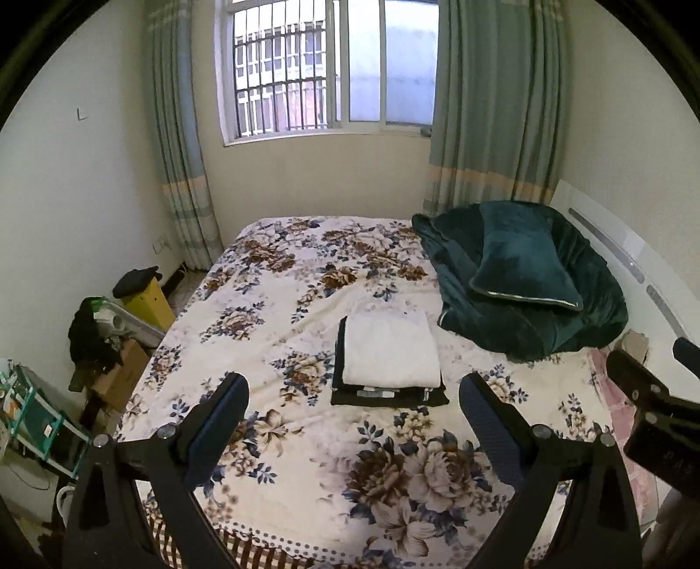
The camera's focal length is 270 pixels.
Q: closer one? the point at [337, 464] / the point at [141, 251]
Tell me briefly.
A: The point at [337, 464] is in front.
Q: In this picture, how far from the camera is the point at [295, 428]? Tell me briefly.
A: Roughly 24.0 inches from the viewpoint.
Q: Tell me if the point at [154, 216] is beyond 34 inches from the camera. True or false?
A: true
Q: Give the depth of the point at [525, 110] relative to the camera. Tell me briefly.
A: It's 41.0 inches away.
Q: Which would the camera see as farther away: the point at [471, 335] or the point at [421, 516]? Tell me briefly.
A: That would be the point at [471, 335].
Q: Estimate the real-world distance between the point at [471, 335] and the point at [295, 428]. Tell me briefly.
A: Around 24.7 inches.
